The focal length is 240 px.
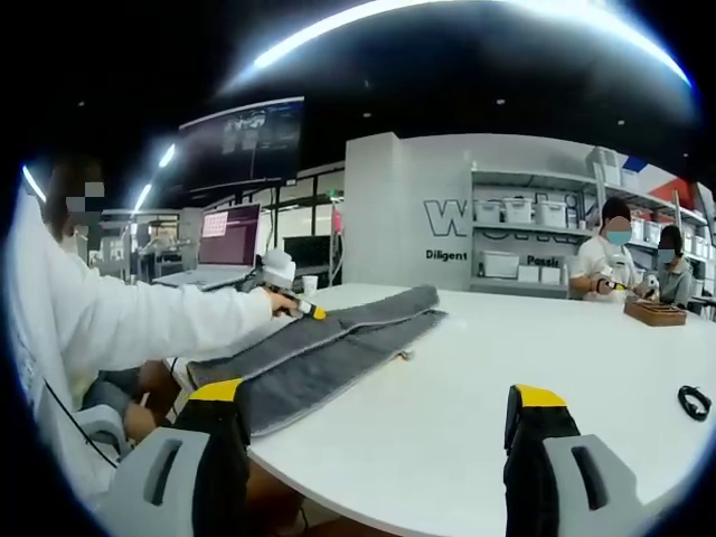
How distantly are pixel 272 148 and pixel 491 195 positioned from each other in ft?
8.546

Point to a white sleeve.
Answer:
(134,324)

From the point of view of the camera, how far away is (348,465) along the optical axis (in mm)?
184

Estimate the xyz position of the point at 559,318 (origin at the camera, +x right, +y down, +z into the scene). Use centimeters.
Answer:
(68.1, 14.1, 64.6)

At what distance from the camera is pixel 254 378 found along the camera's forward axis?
0.327 meters

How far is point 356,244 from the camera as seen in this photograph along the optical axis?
3.187 metres

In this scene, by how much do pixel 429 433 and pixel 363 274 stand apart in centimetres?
299.9

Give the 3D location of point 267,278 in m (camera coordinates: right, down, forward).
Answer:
(-0.202, -0.002, 0.435)

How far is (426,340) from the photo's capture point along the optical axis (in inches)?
21.29

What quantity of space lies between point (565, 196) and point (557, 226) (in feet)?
2.816

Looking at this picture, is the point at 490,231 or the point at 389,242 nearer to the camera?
the point at 490,231

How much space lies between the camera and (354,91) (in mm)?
2075

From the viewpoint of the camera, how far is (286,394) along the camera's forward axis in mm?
299

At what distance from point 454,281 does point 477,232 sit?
0.672 metres

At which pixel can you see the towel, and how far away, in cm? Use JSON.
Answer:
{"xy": [323, 352], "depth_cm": 44.4}

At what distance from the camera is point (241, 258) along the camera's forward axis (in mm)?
736

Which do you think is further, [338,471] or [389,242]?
[389,242]

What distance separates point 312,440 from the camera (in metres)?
0.219

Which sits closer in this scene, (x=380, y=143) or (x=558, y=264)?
(x=558, y=264)
